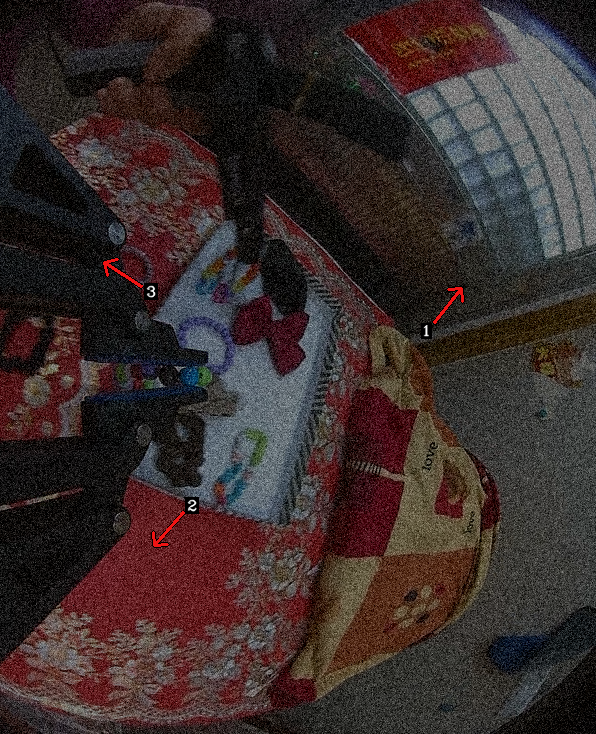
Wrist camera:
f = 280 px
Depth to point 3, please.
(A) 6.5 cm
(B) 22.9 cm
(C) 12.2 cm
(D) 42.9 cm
(A) 6.5 cm
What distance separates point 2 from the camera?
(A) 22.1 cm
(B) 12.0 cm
(A) 22.1 cm
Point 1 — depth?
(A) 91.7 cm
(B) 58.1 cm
(B) 58.1 cm
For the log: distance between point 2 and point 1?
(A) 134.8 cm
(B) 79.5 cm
(B) 79.5 cm
